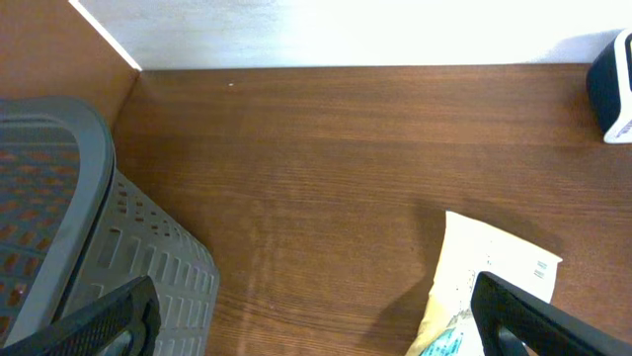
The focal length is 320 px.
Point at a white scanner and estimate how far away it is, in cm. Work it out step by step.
Position in the image: (615, 89)
Opposite edges: (609, 44), (609, 143)
Size in the image = 143 - 44 = 99 px
Real size ≈ 13.4 cm
Depth = focal length × real size / size in the image = 320 × 13.4 / 99 = 43.3 cm
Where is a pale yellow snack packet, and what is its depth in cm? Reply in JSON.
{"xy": [501, 253], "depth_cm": 34.5}
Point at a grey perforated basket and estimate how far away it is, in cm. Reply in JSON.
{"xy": [68, 227], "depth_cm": 17.2}
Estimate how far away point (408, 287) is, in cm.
39.3
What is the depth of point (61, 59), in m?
0.510
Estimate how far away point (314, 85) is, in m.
0.560
